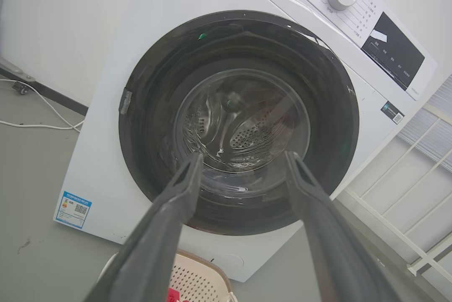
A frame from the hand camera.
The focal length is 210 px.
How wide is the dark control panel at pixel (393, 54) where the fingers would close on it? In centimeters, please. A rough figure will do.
9 cm
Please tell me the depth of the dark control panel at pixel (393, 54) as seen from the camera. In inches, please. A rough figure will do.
17 in
